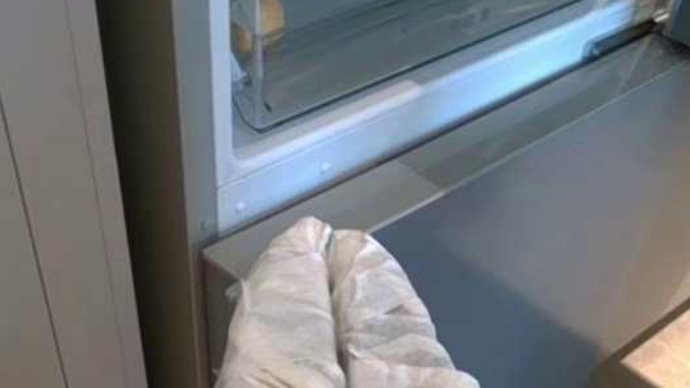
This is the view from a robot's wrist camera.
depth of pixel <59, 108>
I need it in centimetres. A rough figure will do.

Roughly 52 cm.

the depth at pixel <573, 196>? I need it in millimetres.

Maybe 870 mm.

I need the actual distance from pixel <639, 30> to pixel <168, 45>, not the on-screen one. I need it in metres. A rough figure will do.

0.57 m or so.

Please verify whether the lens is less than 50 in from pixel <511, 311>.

Yes.

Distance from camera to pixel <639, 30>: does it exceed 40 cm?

Yes.

